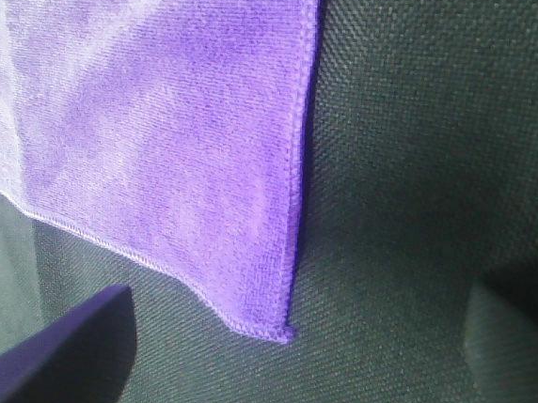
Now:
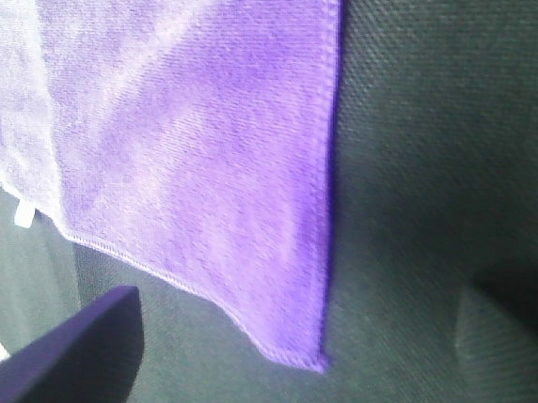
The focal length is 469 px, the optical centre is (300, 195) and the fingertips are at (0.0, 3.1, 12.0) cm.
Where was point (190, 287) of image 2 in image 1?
[155, 265]
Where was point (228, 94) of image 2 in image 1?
[202, 68]
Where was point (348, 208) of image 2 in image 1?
[320, 182]
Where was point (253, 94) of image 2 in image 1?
[228, 68]
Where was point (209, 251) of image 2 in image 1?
[177, 227]
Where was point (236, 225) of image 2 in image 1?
[205, 201]
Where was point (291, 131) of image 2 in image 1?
[266, 106]
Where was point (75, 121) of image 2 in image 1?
[37, 94]
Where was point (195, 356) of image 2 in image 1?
[157, 334]
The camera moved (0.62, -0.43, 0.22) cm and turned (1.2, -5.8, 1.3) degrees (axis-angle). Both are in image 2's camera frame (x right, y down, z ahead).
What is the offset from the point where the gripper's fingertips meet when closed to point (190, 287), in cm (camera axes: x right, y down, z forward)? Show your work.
Same point in image 1: (155, 265)
Lens distortion: small
Corrected for the turn = (155, 265) rotated by (-1.2, 5.8, -1.3) degrees = (207, 276)
Parallax in x = 207 − 190 = 17 px
Pixels from centre = 207 − 300 = -93 px
Depth = (focal length × move right − pixels from centre × move ahead) ÷ parallax = (469 × 0.62 − (-93) × 0.22) ÷ 17 = (290.78 − (-20.46)) ÷ 17 = 311.24 ÷ 17 = 18.3 cm
Right of the camera = (x − centre x) × depth ÷ focal length = (190 − 300) × 18.3 ÷ 469 = -4.3 cm
Down from the camera = (y − centre y) × depth ÷ focal length = (287 − 195) × 18.3 ÷ 469 = 3.6 cm
Offset = (right, down, depth) − fingertips = (-4.3, 3.6, 18.3) − (0.0, 3.1, 12.0) = (-4.3, 0.5, 6.3) cm
If I closed now, would that point be between the fingertips? no
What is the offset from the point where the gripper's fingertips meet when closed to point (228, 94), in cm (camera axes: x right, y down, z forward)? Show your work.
Same point in image 1: (202, 68)
Lens distortion: small
Corrected for the turn = (202, 68) rotated by (-1.2, 5.8, -1.3) degrees = (248, 82)
Parallax in x = 248 − 228 = 20 px
Pixels from centre = 248 − 300 = -52 px
Depth = (focal length × move right − pixels from centre × move ahead) ÷ parallax = (469 × 0.62 − (-52) × 0.22) ÷ 20 = (290.78 − (-11.44)) ÷ 20 = 302.22 ÷ 20 = 15.1 cm
Right of the camera = (x − centre x) × depth ÷ focal length = (228 − 300) × 15.1 ÷ 469 = -2.3 cm
Down from the camera = (y − centre y) × depth ÷ focal length = (94 − 195) × 15.1 ÷ 469 = -3.3 cm
Offset = (right, down, depth) − fingertips = (-2.3, -3.3, 15.1) − (0.0, 3.1, 12.0) = (-2.3, -6.4, 3.1) cm
If I closed now, would that point be between the fingertips? no
